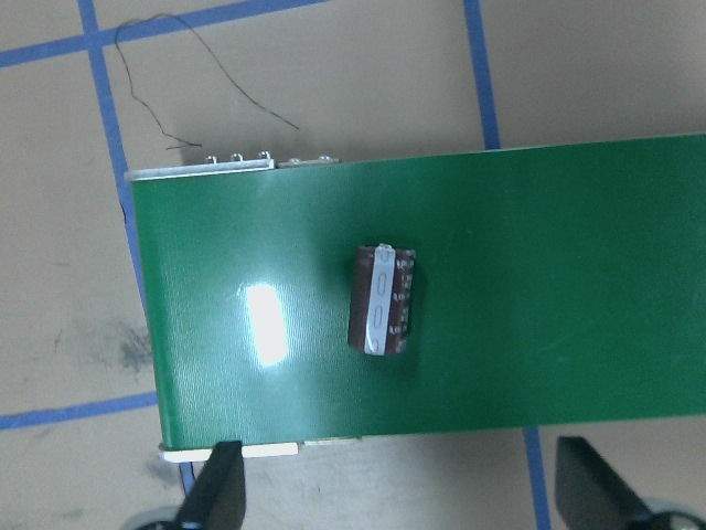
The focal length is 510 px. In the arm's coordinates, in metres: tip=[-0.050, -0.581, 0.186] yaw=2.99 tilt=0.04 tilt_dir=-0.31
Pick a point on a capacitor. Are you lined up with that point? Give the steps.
Capacitor: pixel (378, 320)
Where the gripper would land: (387, 352)
Gap right in the image ≈ -0.004 m
Gap up in the image ≈ 0.022 m
Image right, in the arm's axes = (cos(yaw), sin(yaw)) = (cos(2.99), sin(2.99)) = (-0.989, 0.151)
Image up, in the arm's axes = (-sin(yaw), cos(yaw)) = (-0.151, -0.989)
Move = gap right × image right + gap up × image up = -0.004 × (-0.989, 0.151) + 0.022 × (-0.151, -0.989) = (0.001, -0.022) m
Goal = tip + move = (-0.050, -0.581) + (0.001, -0.022) = (-0.049, -0.603) m
Distance to move = √(0.001² + (-0.022)²) = 0.022 m
Lined up (within 0.02 m)? 0.022 ≥ 0.02, so no
